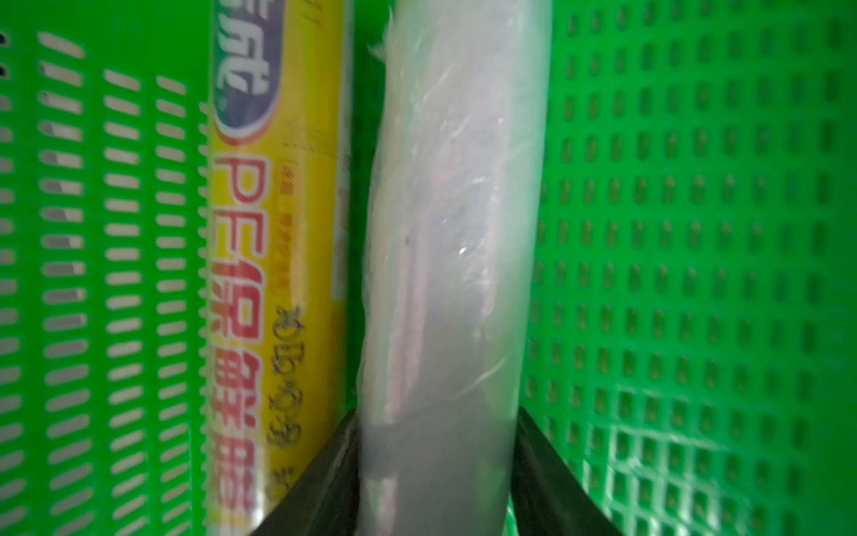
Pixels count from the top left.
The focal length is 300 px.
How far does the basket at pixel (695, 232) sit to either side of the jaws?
About 2.9 inches right.
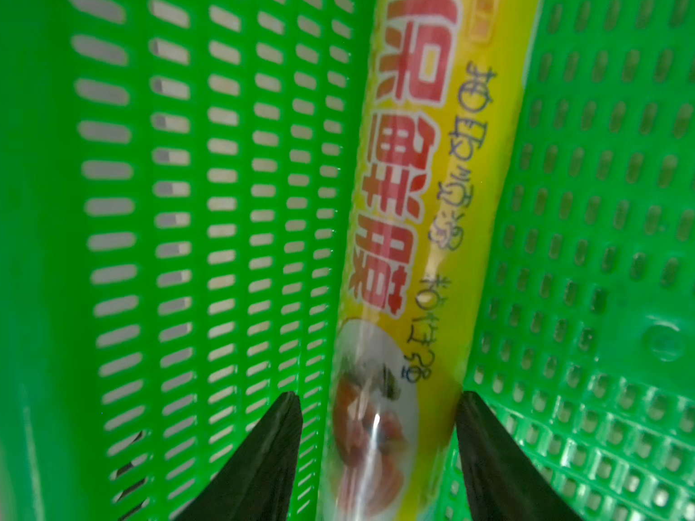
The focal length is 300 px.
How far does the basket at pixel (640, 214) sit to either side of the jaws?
About 2.7 inches right.
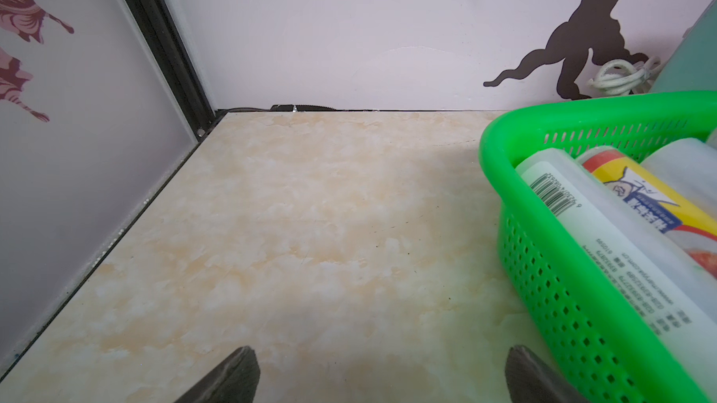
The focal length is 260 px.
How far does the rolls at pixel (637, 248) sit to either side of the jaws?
About 4.6 inches right.
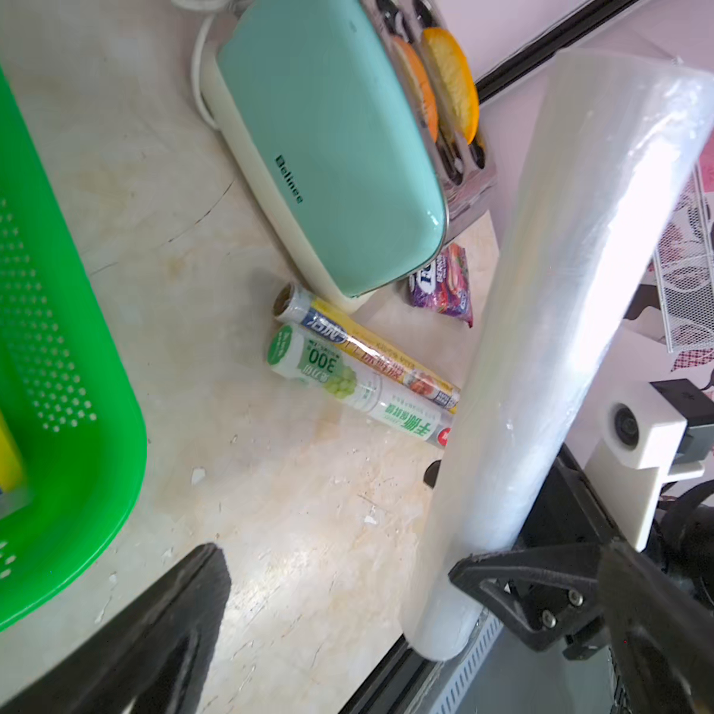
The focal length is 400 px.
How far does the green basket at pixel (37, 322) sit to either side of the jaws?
About 8.4 inches left.
